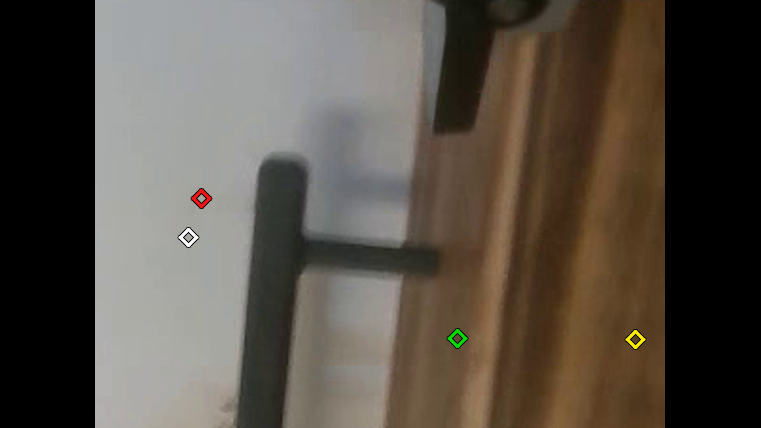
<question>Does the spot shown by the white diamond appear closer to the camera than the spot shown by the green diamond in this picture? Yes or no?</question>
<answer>no</answer>
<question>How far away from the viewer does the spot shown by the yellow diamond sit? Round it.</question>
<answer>approximately 10 inches</answer>
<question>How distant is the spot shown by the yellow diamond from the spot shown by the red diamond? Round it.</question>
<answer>approximately 7 inches</answer>
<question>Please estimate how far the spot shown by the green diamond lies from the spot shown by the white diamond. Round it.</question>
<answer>approximately 5 inches</answer>
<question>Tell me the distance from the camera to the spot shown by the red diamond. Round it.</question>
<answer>approximately 15 inches</answer>
